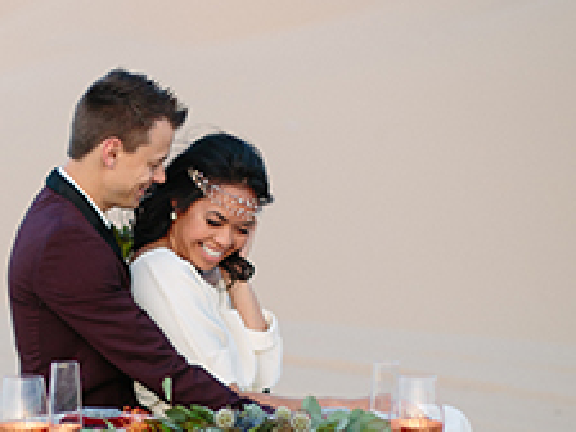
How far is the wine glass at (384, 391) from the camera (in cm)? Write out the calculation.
Edge pixels: (386, 362), (382, 417)
Physical size ≈ 13.2 cm
Size in the image = √((386 − 382)² + (417 − 362)²) = 55 px
Focal length ≈ 1310 px
Distance from the camera = focal length × physical size / size in the image = 1310 × 13.2 / 55 = 314.4 cm
